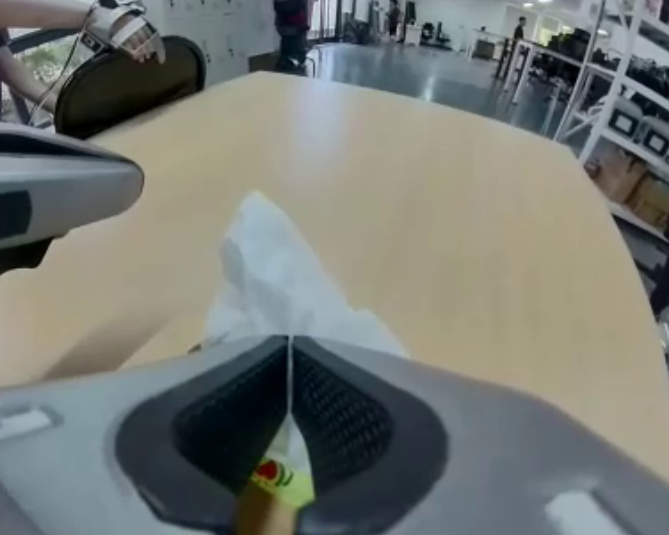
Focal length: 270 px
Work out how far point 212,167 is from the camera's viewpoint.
From where the picture was taken, point 212,167 is about 35.5 centimeters away.
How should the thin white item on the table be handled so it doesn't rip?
Pinch it gently and lift slowly.
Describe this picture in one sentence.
A gripper is closed over a light wooden table with a crumpled white tissue just beyond its tips, in a large room with shelves and people in the background.
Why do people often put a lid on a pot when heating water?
A lid keeps the heat in, so the water boils sooner.
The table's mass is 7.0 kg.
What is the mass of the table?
7.0 kg
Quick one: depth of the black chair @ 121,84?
The black chair @ 121,84 lies at roughly 36.0 centimeters from the camera.
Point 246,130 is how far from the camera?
In this image, the depth of point 246,130 is roughly 43.6 centimeters.
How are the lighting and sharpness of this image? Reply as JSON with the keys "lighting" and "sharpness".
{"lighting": "bright indoor light", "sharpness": "slightly soft"}
